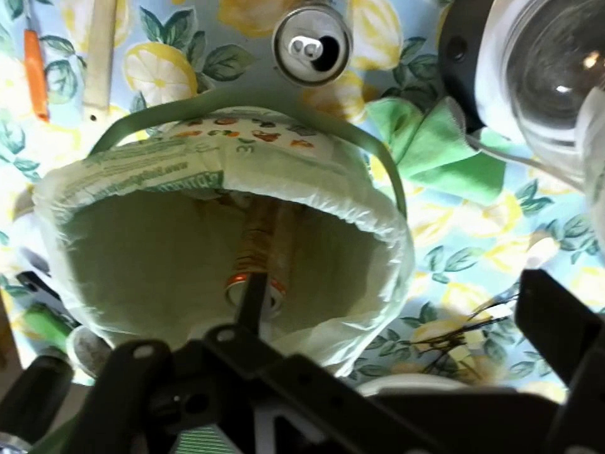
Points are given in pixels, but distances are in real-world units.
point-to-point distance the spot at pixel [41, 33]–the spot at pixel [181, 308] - 322 mm.
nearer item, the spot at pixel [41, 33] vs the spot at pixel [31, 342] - The spot at pixel [41, 33].
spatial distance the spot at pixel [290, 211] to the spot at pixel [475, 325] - 347 mm.
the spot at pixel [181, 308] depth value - 429 mm.
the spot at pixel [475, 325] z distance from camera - 643 mm.
